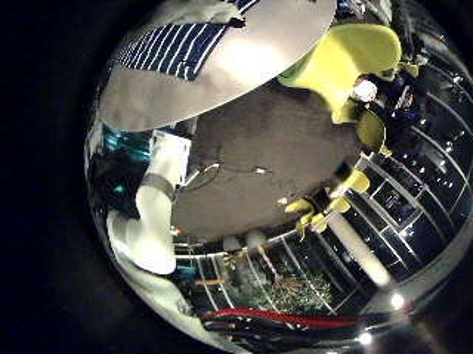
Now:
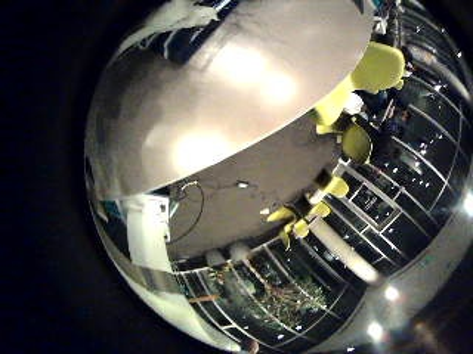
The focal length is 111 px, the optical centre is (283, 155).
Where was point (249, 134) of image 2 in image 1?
[233, 91]
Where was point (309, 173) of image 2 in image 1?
[329, 165]
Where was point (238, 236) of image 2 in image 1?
[255, 224]
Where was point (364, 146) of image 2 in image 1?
[378, 133]
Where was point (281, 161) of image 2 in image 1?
[297, 150]
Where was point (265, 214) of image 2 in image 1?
[282, 203]
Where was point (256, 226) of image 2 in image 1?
[273, 215]
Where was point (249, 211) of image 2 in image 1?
[266, 199]
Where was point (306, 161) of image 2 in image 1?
[324, 152]
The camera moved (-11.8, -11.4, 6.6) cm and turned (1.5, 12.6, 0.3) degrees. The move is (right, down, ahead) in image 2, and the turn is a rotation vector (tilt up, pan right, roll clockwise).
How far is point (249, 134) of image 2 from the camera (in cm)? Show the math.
In image 1: (233, 91)
Lens distortion: too large to triangulate
Estimated depth ≈ 12.1 cm
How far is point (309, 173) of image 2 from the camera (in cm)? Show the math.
In image 1: (329, 165)
Lens distortion: small
Without the rotation = (329, 165) rotated by (-1.5, -12.6, -0.3) degrees = (303, 167)
Parallax in x = 303 − 309 = -6 px, too small to triangulate
Estimated depth ≈ 232.8 cm
